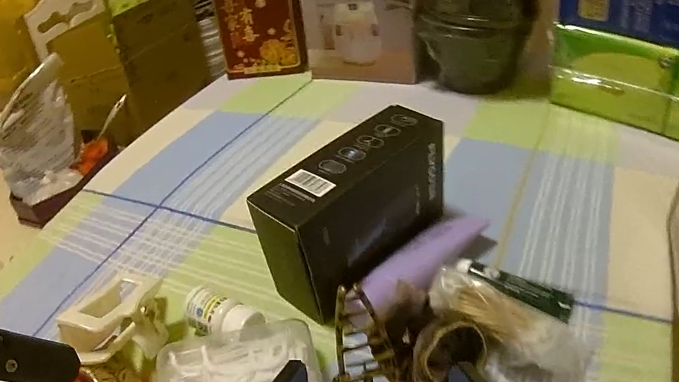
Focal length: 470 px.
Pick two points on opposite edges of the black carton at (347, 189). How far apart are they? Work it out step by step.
Real size ≈ 7.7 cm
Endpoints: (321, 149), (390, 253)
Size in pixels = √((390 - 321)² + (253 - 149)²) = 125 px
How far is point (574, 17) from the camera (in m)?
0.393
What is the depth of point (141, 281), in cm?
26.8
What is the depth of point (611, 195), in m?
0.348
